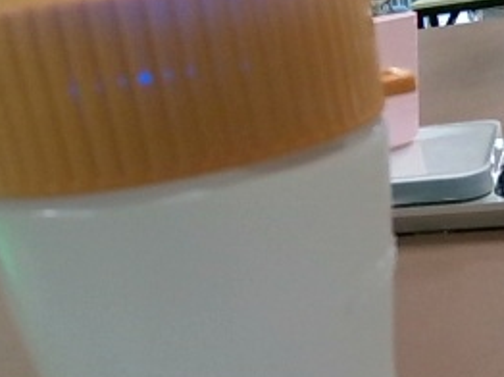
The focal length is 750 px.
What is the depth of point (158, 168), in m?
0.08
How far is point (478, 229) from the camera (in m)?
0.44
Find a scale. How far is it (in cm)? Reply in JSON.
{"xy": [460, 179], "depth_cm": 42.9}
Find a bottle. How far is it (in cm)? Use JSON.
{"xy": [160, 104], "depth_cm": 7.5}
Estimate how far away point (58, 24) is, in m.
0.07
